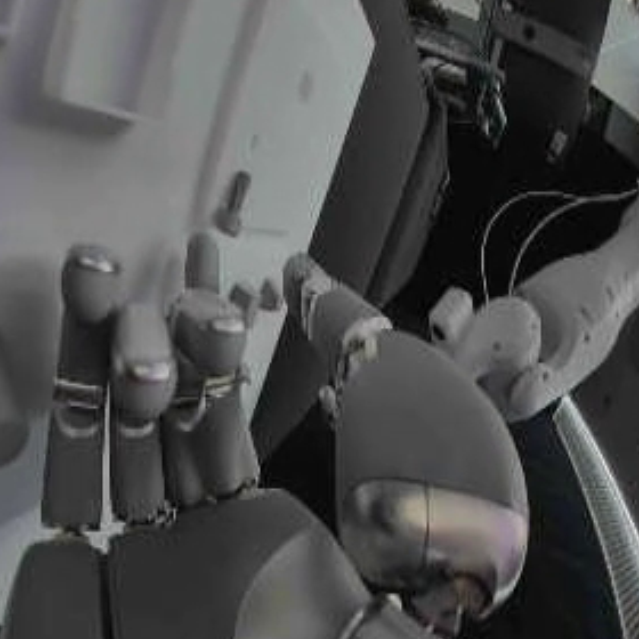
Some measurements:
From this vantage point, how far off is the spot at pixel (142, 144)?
10.0cm.
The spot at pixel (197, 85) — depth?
11.1cm.
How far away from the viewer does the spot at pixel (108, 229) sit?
10.1cm.
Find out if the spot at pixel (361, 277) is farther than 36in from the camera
No.
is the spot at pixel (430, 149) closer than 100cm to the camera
Yes.
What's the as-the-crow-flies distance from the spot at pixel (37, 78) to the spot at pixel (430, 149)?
90.5cm.
